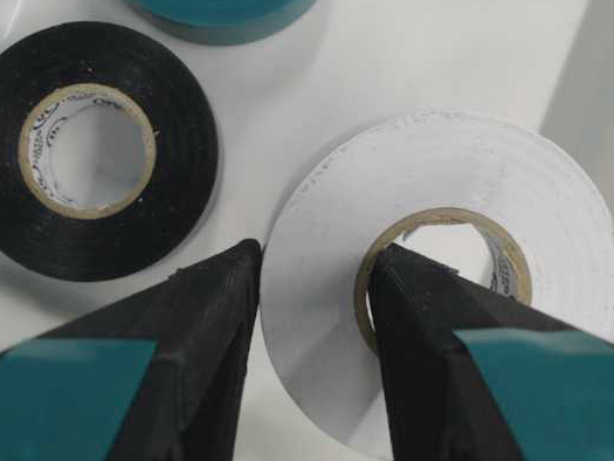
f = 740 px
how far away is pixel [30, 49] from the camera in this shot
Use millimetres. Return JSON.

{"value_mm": 198}

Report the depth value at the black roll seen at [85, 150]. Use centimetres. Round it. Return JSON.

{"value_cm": 22}

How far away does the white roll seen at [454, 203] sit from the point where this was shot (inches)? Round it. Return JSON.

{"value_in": 5}

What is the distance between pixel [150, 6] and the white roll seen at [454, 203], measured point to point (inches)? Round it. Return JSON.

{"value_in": 4}

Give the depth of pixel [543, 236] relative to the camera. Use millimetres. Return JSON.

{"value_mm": 129}

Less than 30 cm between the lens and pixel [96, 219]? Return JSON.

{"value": true}

